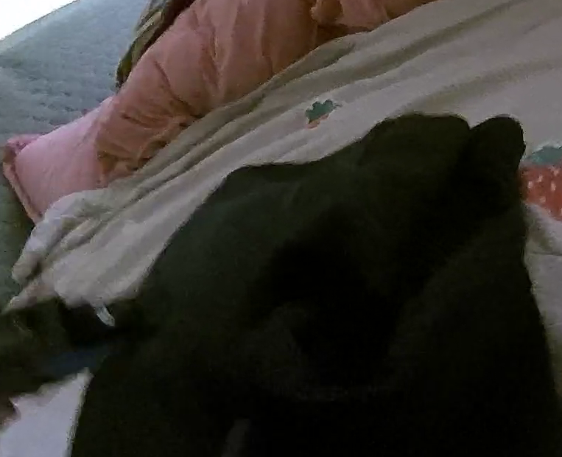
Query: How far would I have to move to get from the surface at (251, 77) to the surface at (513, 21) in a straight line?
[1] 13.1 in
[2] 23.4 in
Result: 1
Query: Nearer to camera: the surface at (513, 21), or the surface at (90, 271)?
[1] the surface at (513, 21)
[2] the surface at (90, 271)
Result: 1
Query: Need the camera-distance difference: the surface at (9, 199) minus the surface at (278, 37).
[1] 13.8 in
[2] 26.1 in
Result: 1
